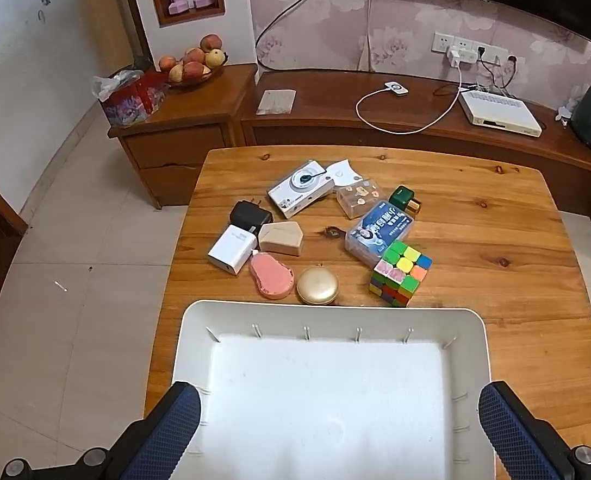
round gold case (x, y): (x=318, y=285)
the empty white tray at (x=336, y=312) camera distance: 12.7 inches.
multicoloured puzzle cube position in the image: (x=401, y=273)
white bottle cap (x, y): Can't see any white bottle cap.
